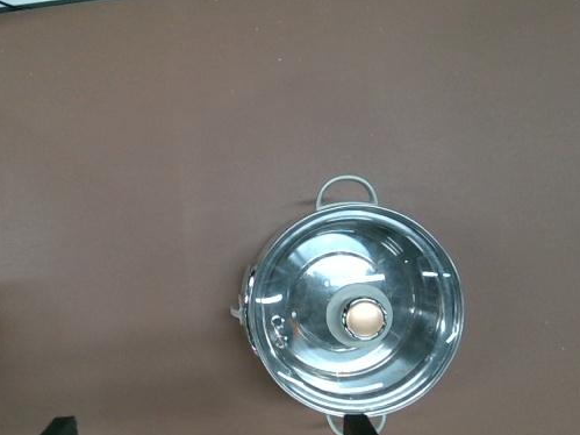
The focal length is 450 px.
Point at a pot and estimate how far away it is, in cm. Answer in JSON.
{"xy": [350, 309], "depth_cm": 47.3}
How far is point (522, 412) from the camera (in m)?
0.62
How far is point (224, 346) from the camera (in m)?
0.64
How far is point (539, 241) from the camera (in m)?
0.62
